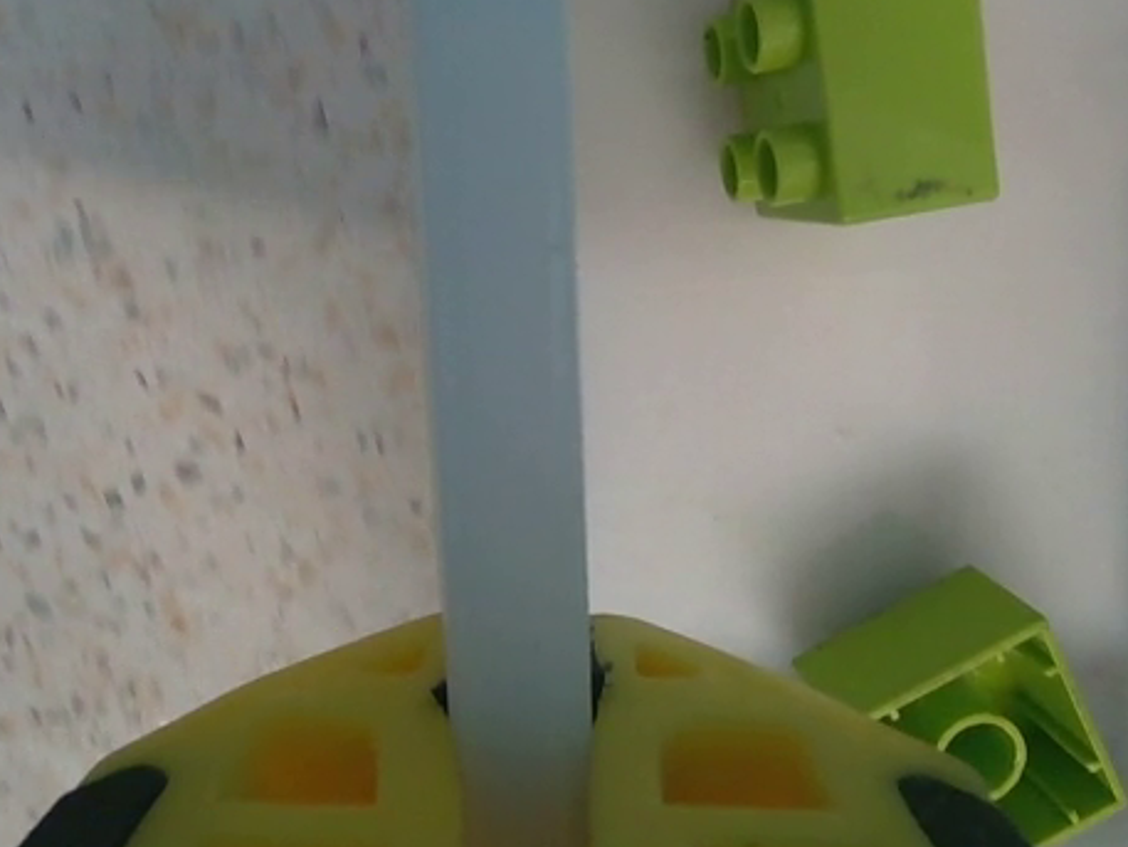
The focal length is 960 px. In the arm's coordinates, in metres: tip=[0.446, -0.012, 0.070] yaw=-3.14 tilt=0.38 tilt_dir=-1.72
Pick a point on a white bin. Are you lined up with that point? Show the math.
White bin: at (1040, 388)
Spot straight below the gripper: (528, 667)
Error right in the picture: about 0.080 m
Error up in the picture: about 0.018 m
Picture right, in the arm's axes = (cos(yaw), sin(yaw)) = (cos(-3.14), sin(-3.14)) = (-1.000, -0.002)
Picture up, in the arm's axes = (-sin(yaw), cos(yaw)) = (0.002, -1.000)
Move = error right * picture right + error up * picture up = 0.080 * (-1.000, -0.002) + 0.018 * (0.002, -1.000) = (-0.080, -0.018) m
Goal = tip + move = (0.446, -0.012) + (-0.080, -0.018) = (0.366, -0.030) m
Distance to move = sqrt((-0.080)^2 + (-0.018)^2) = 0.082 m
Lined up (within 0.02 m)? 0.082 >= 0.02, so no
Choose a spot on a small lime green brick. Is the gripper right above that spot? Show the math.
Small lime green brick: at (956, 667)
Spot straight below the gripper: (528, 667)
Error right in the picture: about 0.059 m
Error up in the picture: about -0.017 m
Picture right, in the arm's axes = (cos(yaw), sin(yaw)) = (cos(-3.14), sin(-3.14)) = (-1.000, -0.002)
Picture up, in the arm's axes = (-sin(yaw), cos(yaw)) = (0.002, -1.000)
Move = error right * picture right + error up * picture up = 0.059 * (-1.000, -0.002) + (-0.017) * (0.002, -1.000) = (-0.059, 0.017) m
Goal = tip + move = (0.446, -0.012) + (-0.059, 0.017) = (0.387, 0.005) m
Distance to move = sqrt((-0.059)^2 + 0.017^2) = 0.061 m
Lined up (within 0.02 m)? 0.061 >= 0.02, so no
